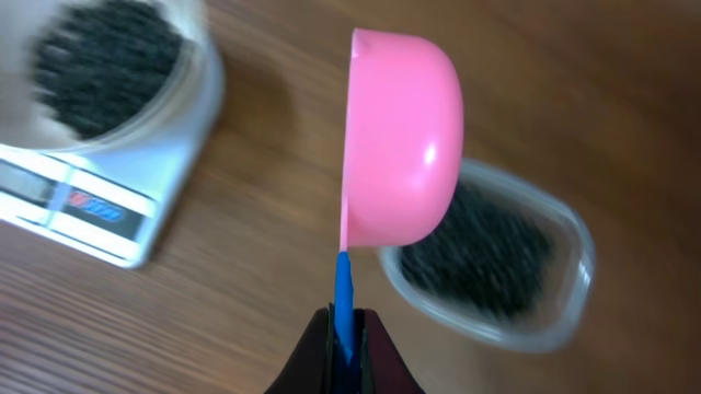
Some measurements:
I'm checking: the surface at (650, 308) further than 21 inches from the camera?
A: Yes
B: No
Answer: B
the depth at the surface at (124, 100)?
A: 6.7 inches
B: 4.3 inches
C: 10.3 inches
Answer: C
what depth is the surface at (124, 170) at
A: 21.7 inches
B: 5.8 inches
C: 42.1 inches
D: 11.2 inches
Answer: D
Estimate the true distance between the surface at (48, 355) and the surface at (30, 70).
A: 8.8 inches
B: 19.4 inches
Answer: A
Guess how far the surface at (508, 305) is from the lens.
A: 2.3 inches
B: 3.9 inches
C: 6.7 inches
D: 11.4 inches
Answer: D
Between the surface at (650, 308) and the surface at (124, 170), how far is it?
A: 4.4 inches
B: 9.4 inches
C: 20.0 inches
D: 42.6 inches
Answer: C
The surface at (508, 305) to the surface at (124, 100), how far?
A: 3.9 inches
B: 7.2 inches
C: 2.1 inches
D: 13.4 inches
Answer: D
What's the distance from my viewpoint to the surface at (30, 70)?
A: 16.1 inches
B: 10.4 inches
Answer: B
